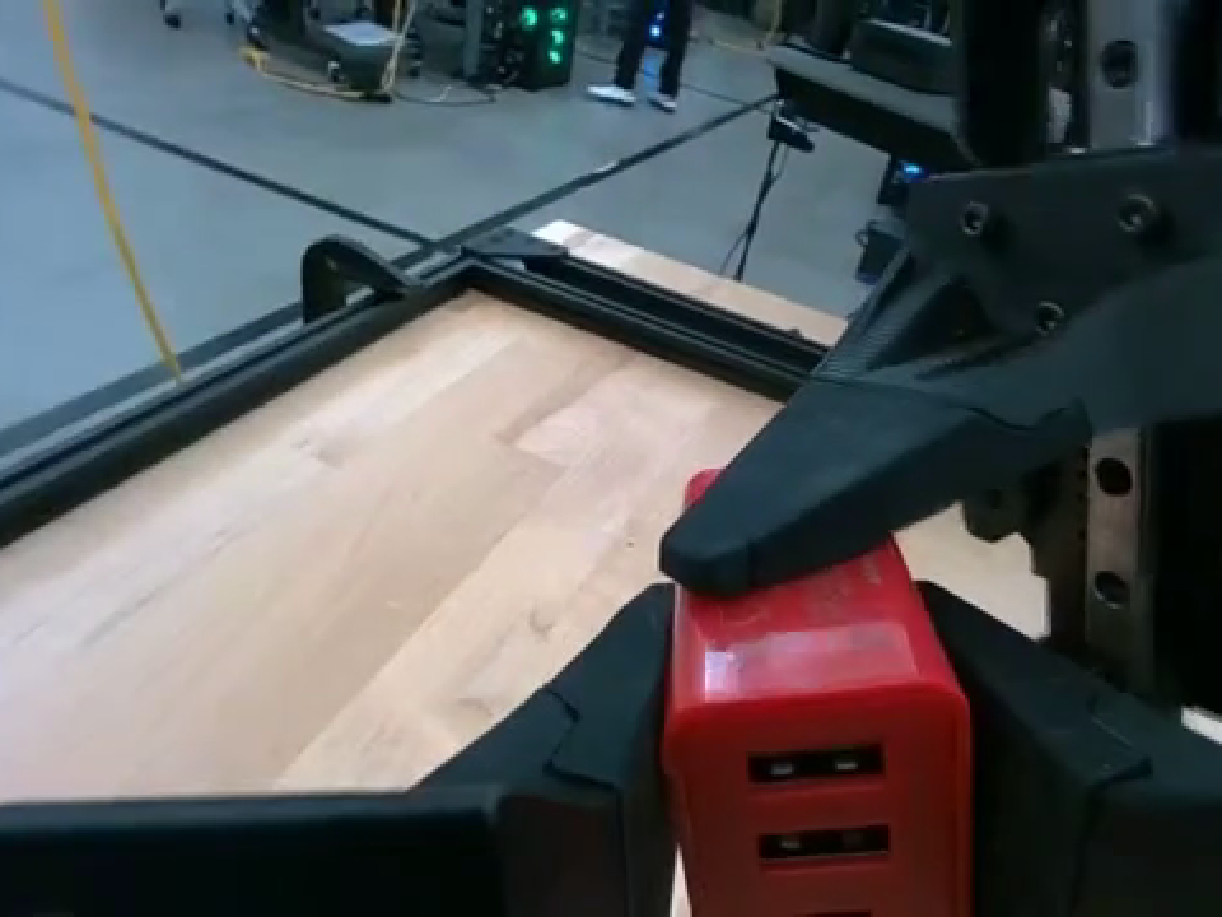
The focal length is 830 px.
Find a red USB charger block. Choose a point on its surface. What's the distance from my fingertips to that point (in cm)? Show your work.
Where the fingertips would meet: at (788, 611), depth: about 11.0 cm
Red USB charger block: at (815, 689), depth: about 7.0 cm
Forward = object depth - fingertip depth = 7.0 - 11.0 = -4.0 cm
Right of the fingertips: about -0.1 cm
Down from the fingertips: about 0.0 cm
Straight-line distance = sqrt(forward^2 + right^2 + down^2) = sqrt((-4.0)^2 + (-0.1)^2 + 0.0^2) = 4.0 cm
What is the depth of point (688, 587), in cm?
8.7
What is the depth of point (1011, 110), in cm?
13.3
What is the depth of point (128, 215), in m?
2.309
